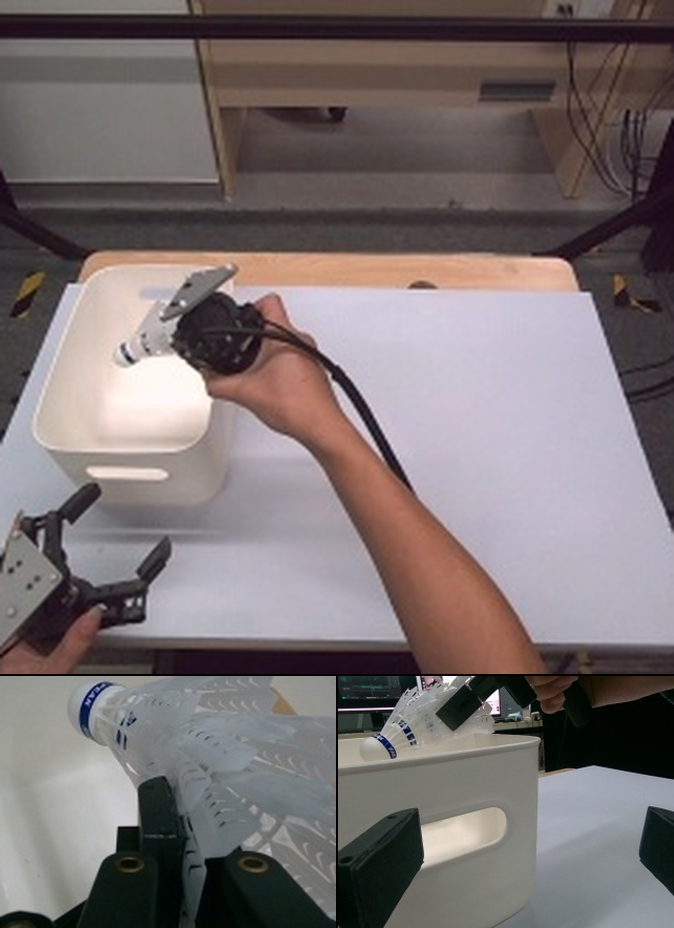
(1) How far does the spot at (204, 889) lie from the point of view of this shot? In centimeters, please. A rough figure will do. Format: JSON
Solution: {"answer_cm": 8}
(2) Is the spot at (55, 688) more remote from the camera than the white shuttlecock located at (219, 743)? Format: JSON
Solution: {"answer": true}
(3) Compute the depth of the spot at (116, 821) in camera coordinates. In centimeters, please. A rough figure will do. Format: JSON
Solution: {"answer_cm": 28}
(4) Tell me how far into the scene the spot at (30, 827) sits, measured from the camera. In centimeters, please. A rough figure will do. Format: JSON
Solution: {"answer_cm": 25}
(5) Please report how much more distance separates the camera from the spot at (312, 727) than from the spot at (330, 878). In centimeters, please. A rough figure will do. Format: JSON
Solution: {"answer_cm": 4}
(6) Tell me how far into the scene the spot at (63, 763) sits, measured from the camera. In centimeters, please. A rough figure will do. Format: JSON
Solution: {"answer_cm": 27}
(7) How far is the white shuttlecock located at (219, 743) to the spot at (204, 889)? In centimeters, please. A rough figure will do. Format: JSON
Solution: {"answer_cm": 6}
